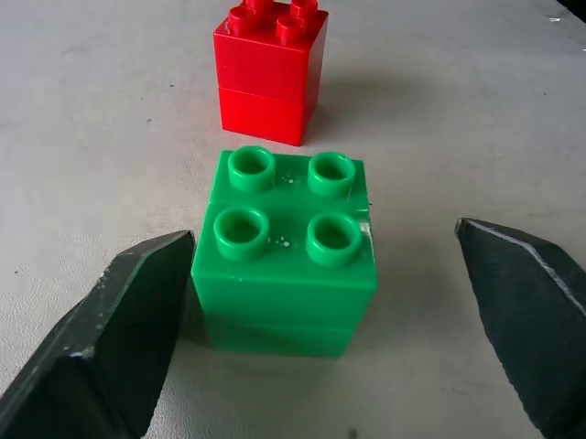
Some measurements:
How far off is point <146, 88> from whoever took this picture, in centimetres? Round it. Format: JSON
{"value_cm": 15}
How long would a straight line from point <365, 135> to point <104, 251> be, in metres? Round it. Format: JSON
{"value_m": 0.10}
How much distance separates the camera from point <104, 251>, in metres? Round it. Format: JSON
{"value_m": 0.10}
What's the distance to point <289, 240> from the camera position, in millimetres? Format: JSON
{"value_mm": 68}
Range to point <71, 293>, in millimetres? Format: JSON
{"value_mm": 91}
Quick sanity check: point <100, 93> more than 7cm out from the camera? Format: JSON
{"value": true}
